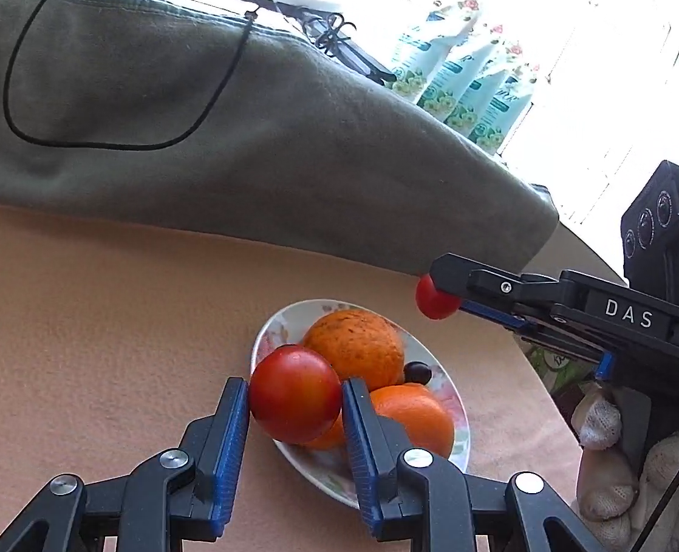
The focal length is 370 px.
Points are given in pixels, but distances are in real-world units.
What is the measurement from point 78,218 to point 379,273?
0.322 m

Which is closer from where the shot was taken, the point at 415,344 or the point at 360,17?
the point at 415,344

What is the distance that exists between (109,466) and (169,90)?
24.7cm

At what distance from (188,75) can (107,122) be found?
68 mm

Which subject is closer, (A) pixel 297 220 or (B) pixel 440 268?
(B) pixel 440 268

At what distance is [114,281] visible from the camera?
0.239 metres

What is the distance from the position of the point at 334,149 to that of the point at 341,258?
0.140m

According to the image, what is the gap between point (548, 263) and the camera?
0.597 m

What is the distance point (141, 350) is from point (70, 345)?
0.049 metres

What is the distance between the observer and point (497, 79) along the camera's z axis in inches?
19.90

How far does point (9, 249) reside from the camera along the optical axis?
0.651 feet

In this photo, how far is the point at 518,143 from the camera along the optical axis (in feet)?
4.612

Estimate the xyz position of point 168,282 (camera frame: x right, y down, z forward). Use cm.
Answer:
(-13.2, 0.4, 26.9)

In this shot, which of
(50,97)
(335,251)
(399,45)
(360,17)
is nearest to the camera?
(50,97)

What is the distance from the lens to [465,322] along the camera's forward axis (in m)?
0.475

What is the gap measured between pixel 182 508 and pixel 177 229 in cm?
29.1

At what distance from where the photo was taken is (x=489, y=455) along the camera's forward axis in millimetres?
297

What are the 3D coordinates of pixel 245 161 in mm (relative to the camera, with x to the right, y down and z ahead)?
(-71, -89, 270)

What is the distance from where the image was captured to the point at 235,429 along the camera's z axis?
3.51 inches

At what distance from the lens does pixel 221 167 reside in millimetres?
265

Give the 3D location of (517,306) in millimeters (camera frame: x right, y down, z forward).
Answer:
(81, 13, 155)

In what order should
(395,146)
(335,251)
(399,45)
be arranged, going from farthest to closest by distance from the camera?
(399,45), (335,251), (395,146)

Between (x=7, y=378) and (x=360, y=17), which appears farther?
(x=360, y=17)
